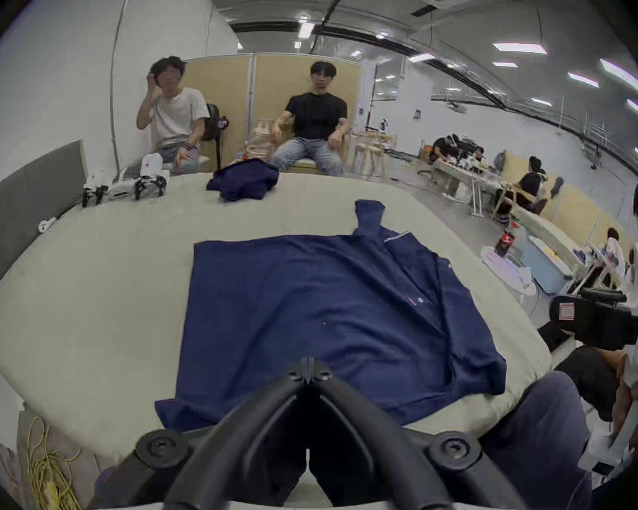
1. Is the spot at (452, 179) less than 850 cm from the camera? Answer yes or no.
yes
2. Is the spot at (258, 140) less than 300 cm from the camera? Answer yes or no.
yes
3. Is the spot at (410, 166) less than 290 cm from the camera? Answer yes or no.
no
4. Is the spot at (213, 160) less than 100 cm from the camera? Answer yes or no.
no
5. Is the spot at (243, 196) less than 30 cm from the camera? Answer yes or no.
no
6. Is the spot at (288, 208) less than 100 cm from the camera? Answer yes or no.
yes
